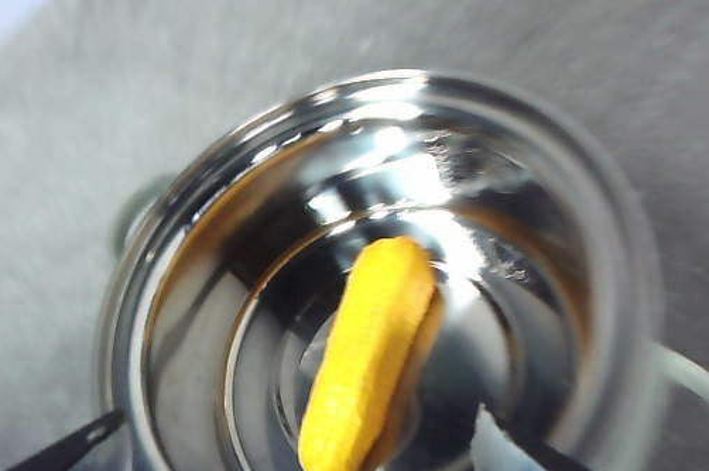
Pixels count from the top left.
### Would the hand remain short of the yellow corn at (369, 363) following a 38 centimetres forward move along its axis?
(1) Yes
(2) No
(2)

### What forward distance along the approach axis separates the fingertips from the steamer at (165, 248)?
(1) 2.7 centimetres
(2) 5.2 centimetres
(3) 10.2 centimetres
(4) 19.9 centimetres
(4)

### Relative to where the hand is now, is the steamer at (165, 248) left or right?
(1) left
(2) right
(1)

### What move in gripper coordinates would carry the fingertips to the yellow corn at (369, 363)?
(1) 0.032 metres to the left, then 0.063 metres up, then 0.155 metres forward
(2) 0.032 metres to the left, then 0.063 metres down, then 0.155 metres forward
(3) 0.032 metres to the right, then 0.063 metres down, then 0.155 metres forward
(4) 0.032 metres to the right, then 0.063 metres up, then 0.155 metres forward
(3)

